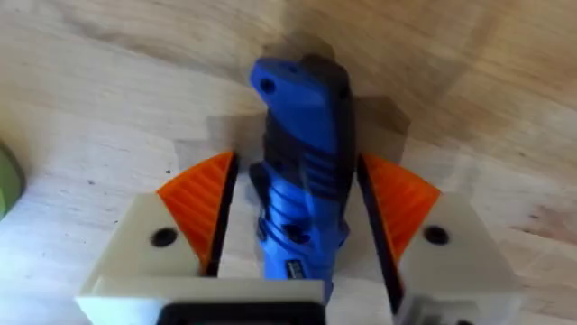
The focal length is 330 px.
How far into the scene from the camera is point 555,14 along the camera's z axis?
0.507 ft

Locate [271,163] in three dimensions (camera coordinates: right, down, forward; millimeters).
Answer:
(-11, 4, 180)

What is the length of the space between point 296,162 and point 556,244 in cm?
22.9

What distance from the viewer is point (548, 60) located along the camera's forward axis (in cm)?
16.8

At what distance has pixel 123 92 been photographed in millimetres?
170

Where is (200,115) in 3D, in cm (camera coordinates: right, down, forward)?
(-5.0, -2.3, 17.9)

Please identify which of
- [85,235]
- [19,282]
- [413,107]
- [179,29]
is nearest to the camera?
[179,29]

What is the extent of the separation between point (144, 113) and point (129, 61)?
0.093 feet

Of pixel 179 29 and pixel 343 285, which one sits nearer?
pixel 179 29

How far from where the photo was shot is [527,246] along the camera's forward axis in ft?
0.840

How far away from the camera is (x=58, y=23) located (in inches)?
5.89

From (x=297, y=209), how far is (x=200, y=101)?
0.078m

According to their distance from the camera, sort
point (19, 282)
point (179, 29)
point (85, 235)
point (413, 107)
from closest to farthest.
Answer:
point (179, 29) → point (413, 107) → point (85, 235) → point (19, 282)

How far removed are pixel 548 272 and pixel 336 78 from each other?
0.860 feet

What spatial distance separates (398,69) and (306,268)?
0.406ft

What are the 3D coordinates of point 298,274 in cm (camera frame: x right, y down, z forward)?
(0.4, 7.1, 19.8)

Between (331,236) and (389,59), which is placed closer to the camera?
(389,59)

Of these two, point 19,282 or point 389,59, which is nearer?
point 389,59

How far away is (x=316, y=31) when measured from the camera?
15.5 cm

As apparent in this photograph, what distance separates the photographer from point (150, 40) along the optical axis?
15.5 cm

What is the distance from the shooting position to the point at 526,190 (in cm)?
22.2

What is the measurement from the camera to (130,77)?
0.543 ft

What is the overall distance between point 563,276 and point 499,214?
11.7 centimetres
